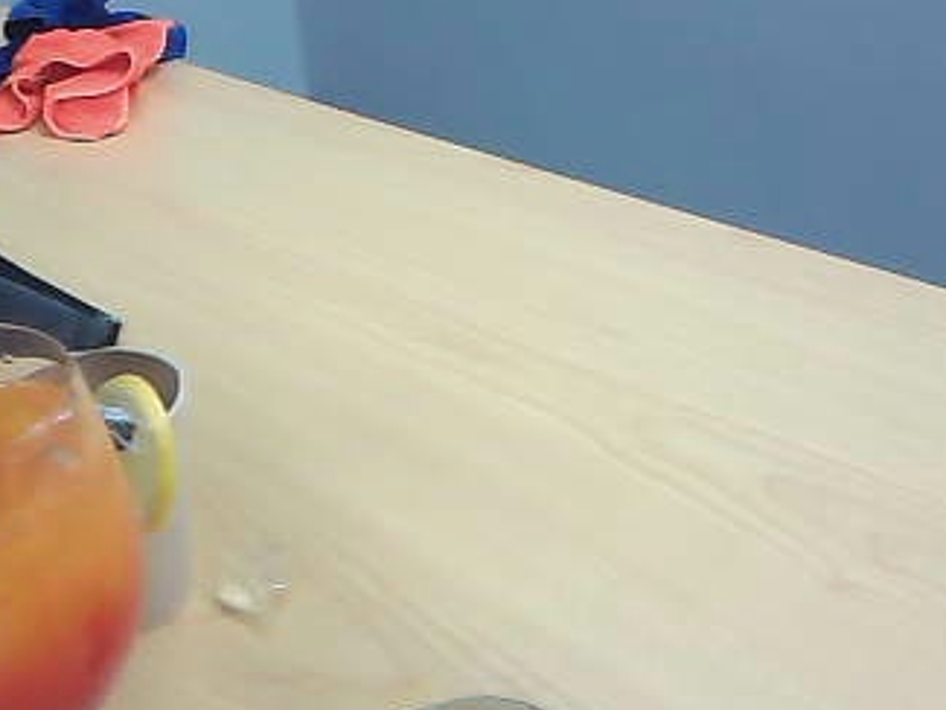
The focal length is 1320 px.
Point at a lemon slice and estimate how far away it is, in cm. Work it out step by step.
Location: (152, 437)
Edges: (120, 373), (171, 510)
Size in the image = sqrt((171 - 120)^2 + (510 - 373)^2) = 146 px
Actual size ≈ 5.2 cm
Depth = focal length * actual size / size in the image = 1320 * 5.2 / 146 = 47.0 cm
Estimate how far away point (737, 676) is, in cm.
46.8
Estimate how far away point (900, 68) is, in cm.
168.4
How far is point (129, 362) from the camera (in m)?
0.52
